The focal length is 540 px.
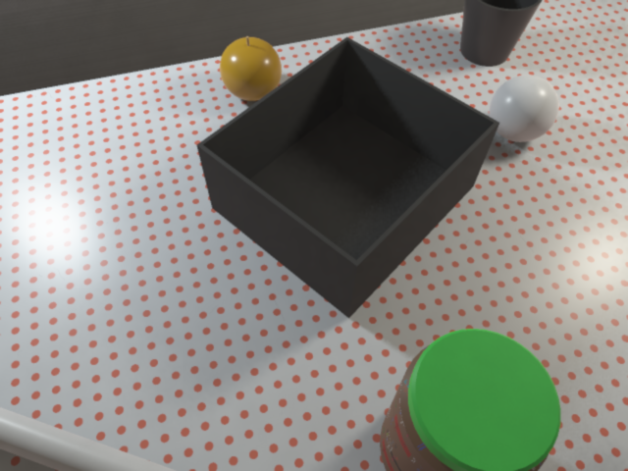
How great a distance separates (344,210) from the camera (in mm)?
517

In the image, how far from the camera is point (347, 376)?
431 mm

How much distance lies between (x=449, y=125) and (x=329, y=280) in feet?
0.630

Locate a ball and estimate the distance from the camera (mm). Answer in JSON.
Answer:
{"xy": [524, 108], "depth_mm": 522}

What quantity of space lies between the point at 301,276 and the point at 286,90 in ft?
0.559

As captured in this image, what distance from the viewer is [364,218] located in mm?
512

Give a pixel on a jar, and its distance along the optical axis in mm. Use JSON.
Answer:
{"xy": [472, 407], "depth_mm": 290}

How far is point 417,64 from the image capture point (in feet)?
2.101

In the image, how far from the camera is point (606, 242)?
1.653ft

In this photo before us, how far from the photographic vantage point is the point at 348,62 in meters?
0.544

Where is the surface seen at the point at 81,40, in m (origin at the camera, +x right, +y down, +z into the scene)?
(-0.307, -0.258, 0.715)

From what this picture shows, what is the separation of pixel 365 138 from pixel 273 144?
0.335 ft

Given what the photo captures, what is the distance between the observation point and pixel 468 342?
0.311 m

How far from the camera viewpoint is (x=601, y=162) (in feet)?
1.833

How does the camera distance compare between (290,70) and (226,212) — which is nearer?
(226,212)

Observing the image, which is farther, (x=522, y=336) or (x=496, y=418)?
(x=522, y=336)

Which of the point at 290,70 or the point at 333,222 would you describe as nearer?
the point at 333,222

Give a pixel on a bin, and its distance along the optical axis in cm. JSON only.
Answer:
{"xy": [345, 169], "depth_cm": 54.6}

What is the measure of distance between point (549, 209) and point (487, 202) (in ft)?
0.195

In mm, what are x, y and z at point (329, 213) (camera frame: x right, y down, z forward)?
(14, -21, 515)
